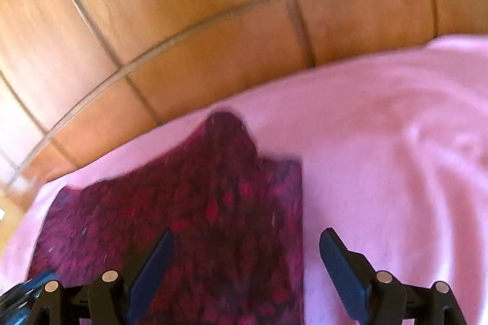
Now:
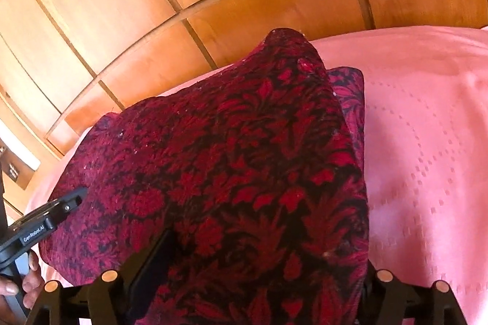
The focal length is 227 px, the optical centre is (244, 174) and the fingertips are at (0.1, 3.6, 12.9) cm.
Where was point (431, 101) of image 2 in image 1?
[369, 168]
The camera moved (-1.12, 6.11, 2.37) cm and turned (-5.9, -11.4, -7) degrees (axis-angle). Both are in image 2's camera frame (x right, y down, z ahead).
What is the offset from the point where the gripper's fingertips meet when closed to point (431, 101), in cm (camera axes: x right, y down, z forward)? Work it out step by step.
Match in image 1: (369, 168)
Lens distortion: too large to triangulate
Estimated depth: about 14.8 cm
Right of the camera: about 17.3 cm
Down from the camera: about -6.7 cm
Offset = (right, down, depth) - fingertips = (17.3, -6.7, 14.8) - (0.1, 3.6, 12.9) = (17.2, -10.3, 1.9) cm
Between the fingers? no
